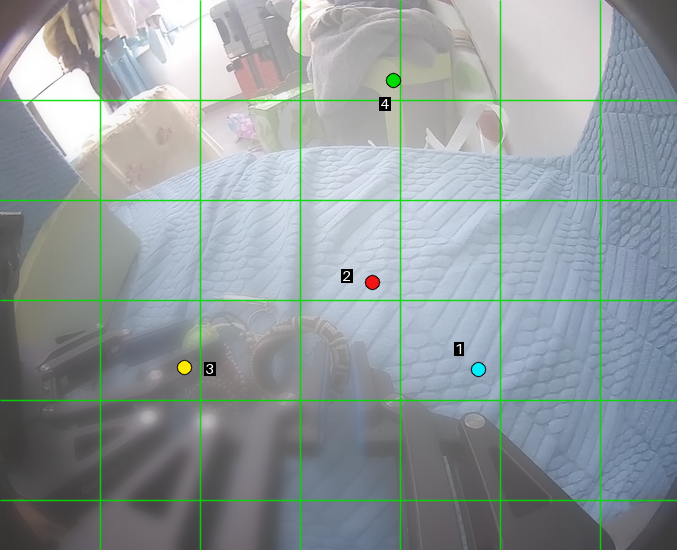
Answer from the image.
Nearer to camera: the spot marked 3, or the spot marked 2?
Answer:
the spot marked 3
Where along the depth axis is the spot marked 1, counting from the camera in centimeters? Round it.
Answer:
12 cm
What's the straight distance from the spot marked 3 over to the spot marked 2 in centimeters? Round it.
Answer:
12 cm
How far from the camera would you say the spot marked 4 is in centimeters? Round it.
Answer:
37 cm
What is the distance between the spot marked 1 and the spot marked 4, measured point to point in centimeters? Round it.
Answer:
50 cm
